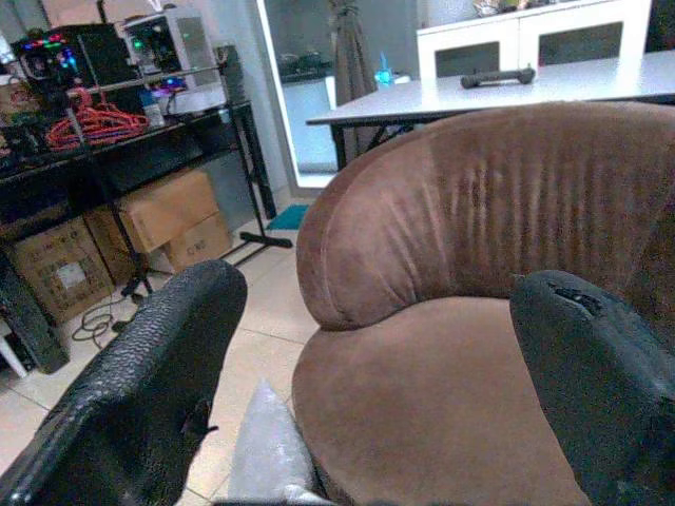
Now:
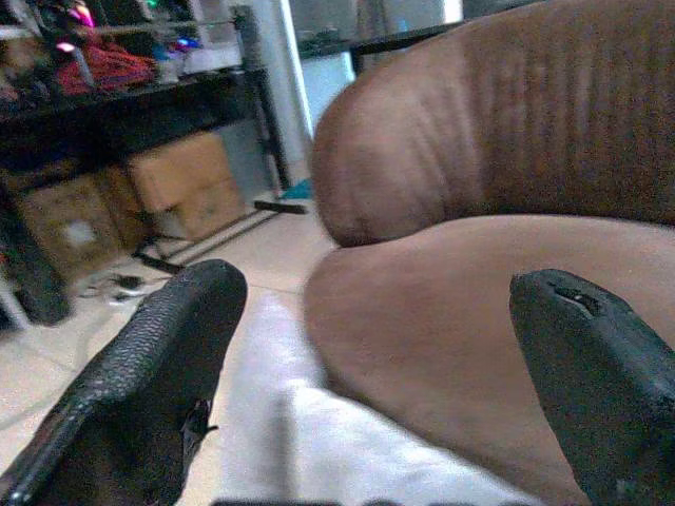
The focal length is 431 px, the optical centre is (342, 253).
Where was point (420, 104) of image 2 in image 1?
[395, 204]
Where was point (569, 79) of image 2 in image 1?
[522, 189]
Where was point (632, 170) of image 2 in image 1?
[575, 272]
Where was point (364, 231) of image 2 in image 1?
[345, 320]
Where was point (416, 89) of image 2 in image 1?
[390, 190]
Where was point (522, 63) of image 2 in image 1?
[483, 171]
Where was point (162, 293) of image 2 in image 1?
on the gripper
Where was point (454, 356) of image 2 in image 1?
[419, 471]
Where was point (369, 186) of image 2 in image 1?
[350, 282]
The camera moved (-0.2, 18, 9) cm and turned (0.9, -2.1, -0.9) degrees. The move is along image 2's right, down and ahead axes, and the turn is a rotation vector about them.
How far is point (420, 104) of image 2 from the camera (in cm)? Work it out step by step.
Same point in image 1: (395, 204)
Lens distortion: small
Corrected for the turn = (395, 204) rotated by (-0.9, 2.1, 0.9) degrees = (412, 212)
Shift in y = 212 - 104 = 108 px
Pixels from centre = 212 - 253 = -41 px
Depth = (focal length * move down - pixels from centre * move ahead) / shift = (431 * 18 - (-41) * 9) / 108 = (7758 - (-369)) / 108 = 8127 / 108 = 75.2 cm
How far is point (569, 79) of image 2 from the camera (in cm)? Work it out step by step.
Same point in image 1: (522, 189)
Lens distortion: small
Corrected for the turn = (522, 189) rotated by (-0.9, 2.1, 0.9) degrees = (541, 198)
Shift in y = 198 - 79 = 119 px
Pixels from centre = 198 - 253 = -55 px
Depth = (focal length * move down - pixels from centre * move ahead) / shift = (431 * 18 - (-55) * 9) / 119 = (7758 - (-495)) / 119 = 8253 / 119 = 69.4 cm
